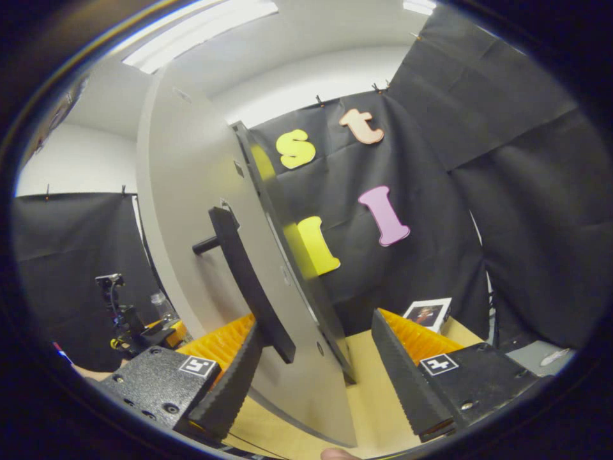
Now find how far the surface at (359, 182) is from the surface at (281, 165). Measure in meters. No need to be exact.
About 0.49 m.

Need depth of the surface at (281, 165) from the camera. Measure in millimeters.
1202 mm.

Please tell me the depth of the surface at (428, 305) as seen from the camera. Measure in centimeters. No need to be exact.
The camera is 58 cm from the surface at (428, 305).

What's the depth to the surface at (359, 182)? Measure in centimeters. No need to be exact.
It's 108 cm away.

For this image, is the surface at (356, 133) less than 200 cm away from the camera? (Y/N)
Y

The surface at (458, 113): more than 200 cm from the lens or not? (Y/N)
N

